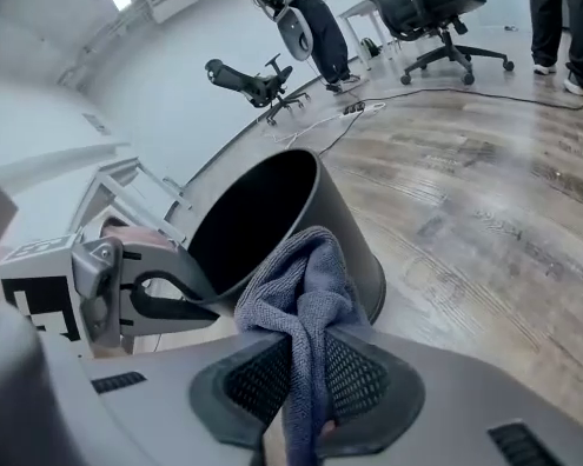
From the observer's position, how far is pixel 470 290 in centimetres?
19.4

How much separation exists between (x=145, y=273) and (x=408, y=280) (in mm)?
364

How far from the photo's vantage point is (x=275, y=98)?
1923mm

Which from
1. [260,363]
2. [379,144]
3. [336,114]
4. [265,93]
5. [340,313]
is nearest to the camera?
[260,363]

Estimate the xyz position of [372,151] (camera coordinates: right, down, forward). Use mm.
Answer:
(282, -293, 560)

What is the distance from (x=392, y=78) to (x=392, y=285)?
1560mm

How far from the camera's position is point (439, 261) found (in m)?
0.25

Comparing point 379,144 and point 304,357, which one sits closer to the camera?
point 304,357

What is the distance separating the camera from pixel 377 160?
0.51 metres

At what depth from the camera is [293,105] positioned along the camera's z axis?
217.1 cm

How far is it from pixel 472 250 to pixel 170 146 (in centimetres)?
405.5

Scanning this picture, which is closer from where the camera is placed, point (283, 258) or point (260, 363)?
point (260, 363)

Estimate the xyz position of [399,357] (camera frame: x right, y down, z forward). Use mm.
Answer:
(43, 51, 56)

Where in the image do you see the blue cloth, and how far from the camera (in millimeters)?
[305,278], 107 millimeters

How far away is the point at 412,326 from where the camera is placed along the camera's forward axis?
224 mm

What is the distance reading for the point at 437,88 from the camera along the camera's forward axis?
1.901 feet

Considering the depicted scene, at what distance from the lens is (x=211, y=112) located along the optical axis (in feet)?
9.38

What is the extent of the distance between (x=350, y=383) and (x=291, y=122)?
6.003 feet
